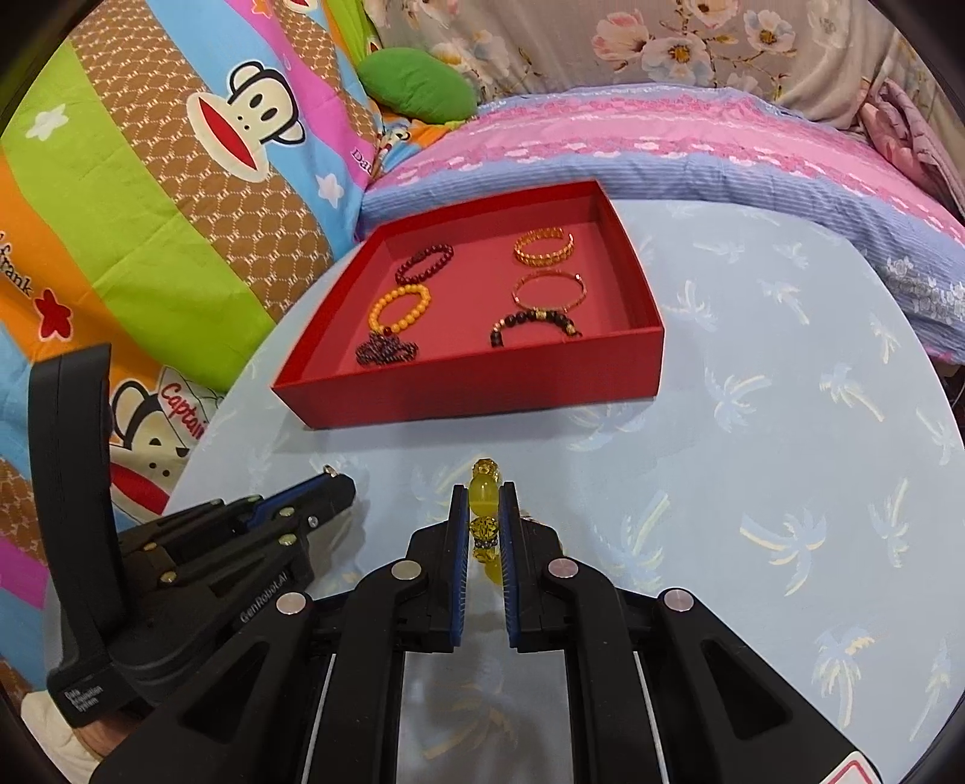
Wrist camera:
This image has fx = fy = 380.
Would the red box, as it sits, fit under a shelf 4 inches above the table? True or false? True.
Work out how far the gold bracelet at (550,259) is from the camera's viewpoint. 11.9 inches, roughly.
